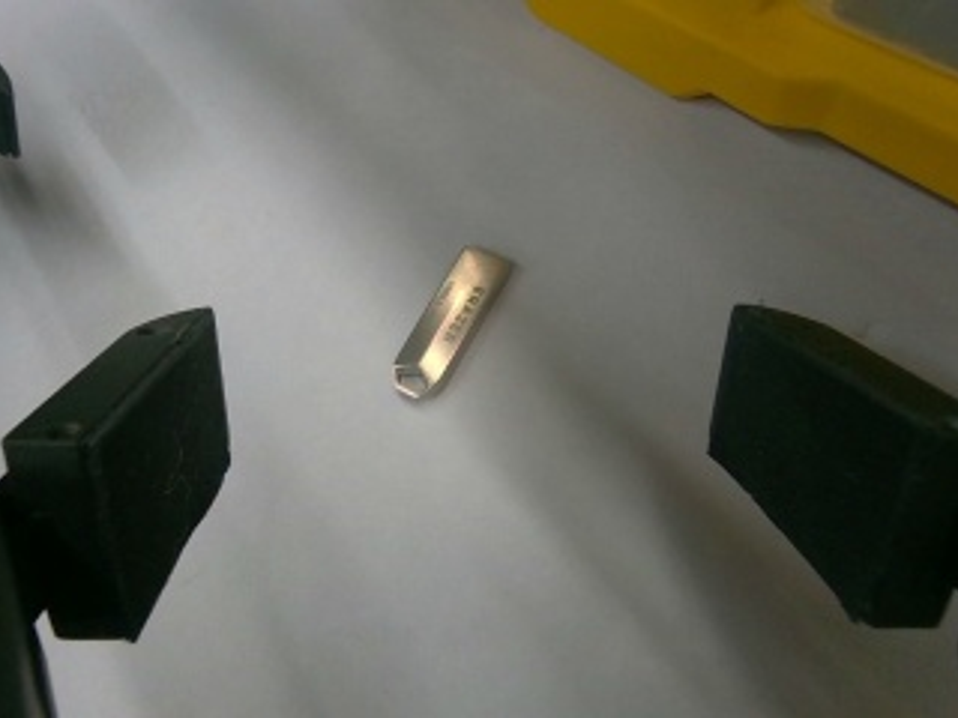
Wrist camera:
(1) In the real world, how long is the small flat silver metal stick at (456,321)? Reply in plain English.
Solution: Maybe 0.040 metres.
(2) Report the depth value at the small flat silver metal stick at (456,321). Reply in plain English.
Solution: 0.151 metres from the camera.
